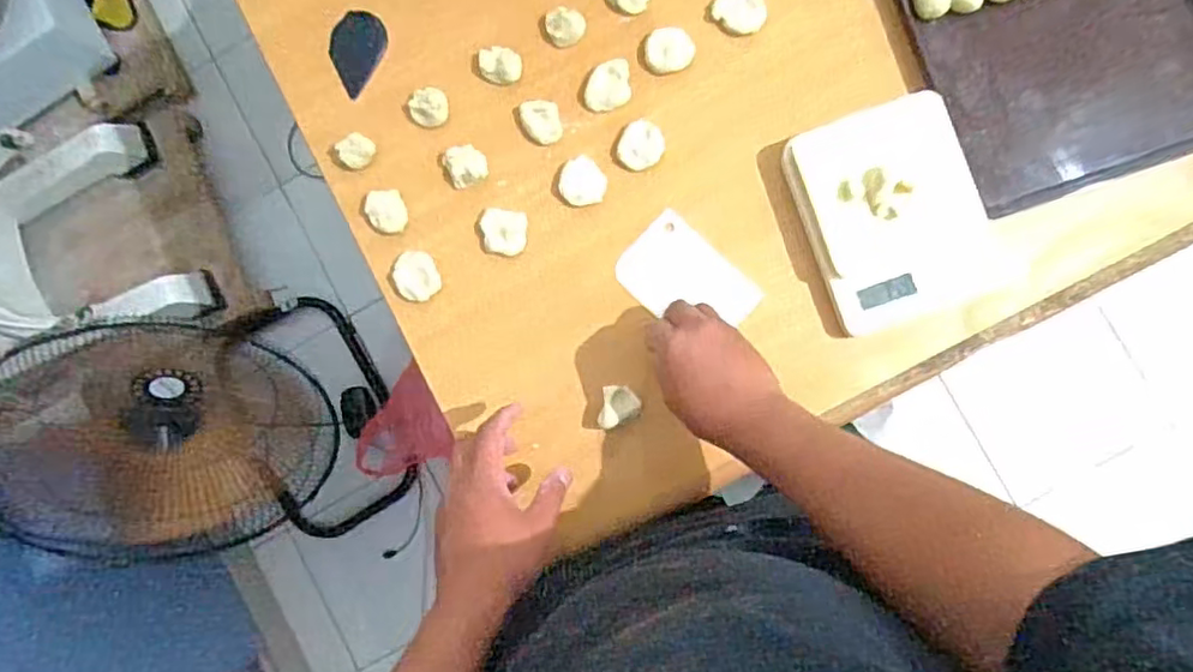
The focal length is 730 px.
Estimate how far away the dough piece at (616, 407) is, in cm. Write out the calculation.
Edges: (612, 385), (612, 429)
Real size ≈ 3.8 cm
Size in pixels = 429 − 385 = 44 px
Distance from the camera = focal length × real size ÷ size in pixels = 730 × 3.8 ÷ 44 = 63.0 cm
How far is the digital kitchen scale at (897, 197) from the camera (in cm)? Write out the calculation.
Edges: (860, 110), (936, 311)
Real size ≈ 17.7 cm
Size in pixels = √((936 − 860)² + (311 − 110)²) = 215 px
Distance from the camera = focal length × real size ÷ size in pixels = 730 × 17.7 ÷ 215 = 60.1 cm
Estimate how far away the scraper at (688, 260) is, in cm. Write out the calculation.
Edges: (639, 235), (739, 325)
Real size ≈ 11.7 cm
Size in pixels = √((739 − 639)² + (325 − 235)²) = 135 px
Distance from the camera = focal length × real size ÷ size in pixels = 730 × 11.7 ÷ 135 = 63.3 cm
